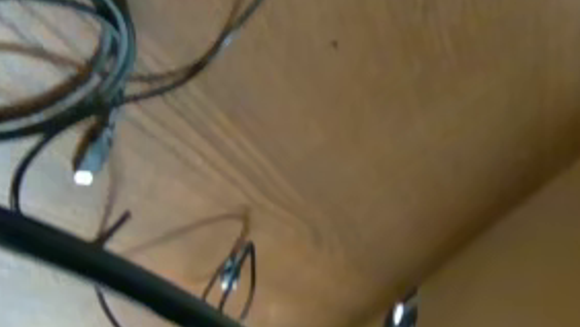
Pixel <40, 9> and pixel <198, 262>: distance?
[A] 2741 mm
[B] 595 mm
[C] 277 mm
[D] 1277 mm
C
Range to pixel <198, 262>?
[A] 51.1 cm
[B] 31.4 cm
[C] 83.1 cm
A
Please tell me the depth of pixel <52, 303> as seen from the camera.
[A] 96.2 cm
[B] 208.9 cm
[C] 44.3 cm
C
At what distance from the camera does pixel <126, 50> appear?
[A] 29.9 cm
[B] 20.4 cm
A
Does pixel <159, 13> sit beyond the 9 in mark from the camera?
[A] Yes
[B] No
A
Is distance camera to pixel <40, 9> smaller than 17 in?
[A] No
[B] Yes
B
